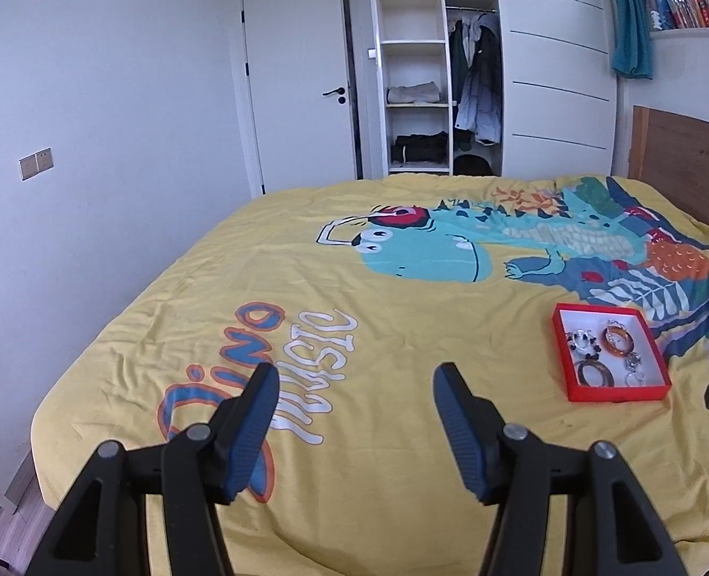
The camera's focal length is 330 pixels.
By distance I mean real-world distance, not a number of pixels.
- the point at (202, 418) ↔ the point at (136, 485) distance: 16.3 inches
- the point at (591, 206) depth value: 38.9 inches
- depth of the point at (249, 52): 74.4 inches
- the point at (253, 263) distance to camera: 32.3 inches
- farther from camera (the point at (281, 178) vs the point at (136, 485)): the point at (281, 178)
